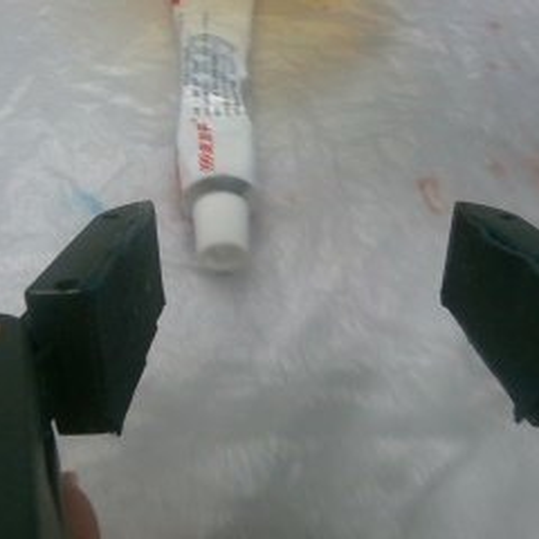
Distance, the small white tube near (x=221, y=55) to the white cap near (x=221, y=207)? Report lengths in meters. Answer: 0.064m
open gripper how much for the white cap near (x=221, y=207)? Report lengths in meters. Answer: 0.013m
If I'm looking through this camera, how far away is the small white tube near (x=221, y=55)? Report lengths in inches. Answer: 6.3in
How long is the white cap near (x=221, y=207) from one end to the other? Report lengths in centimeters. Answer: 2.1cm
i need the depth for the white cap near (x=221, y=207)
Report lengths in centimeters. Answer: 12.7cm
